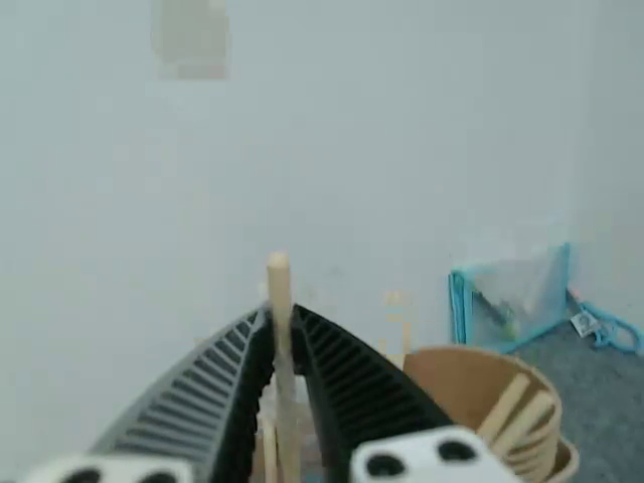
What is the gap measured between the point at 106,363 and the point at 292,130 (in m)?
0.25

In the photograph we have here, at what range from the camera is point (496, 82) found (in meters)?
0.50

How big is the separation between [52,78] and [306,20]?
0.637ft

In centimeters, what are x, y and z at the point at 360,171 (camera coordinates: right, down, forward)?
(3.9, -6.9, 43.9)

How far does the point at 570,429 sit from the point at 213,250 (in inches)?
15.07

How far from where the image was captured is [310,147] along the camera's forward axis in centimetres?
40.5

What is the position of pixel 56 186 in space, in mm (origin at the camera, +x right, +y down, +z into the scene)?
(-182, -39, 316)

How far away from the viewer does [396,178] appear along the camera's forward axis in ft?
1.52

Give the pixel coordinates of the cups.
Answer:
(471, 387)

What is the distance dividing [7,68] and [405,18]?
0.32 meters

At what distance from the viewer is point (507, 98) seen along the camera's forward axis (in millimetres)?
519

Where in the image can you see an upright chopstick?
(279, 293)

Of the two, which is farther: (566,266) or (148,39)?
(566,266)

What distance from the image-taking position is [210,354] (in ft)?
0.33

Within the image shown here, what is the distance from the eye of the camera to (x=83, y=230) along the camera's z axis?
1.087ft

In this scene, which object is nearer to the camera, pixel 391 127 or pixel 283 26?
pixel 283 26

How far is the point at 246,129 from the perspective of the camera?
37.1cm

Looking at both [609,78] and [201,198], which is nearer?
[201,198]

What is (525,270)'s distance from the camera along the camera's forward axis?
60.4 centimetres
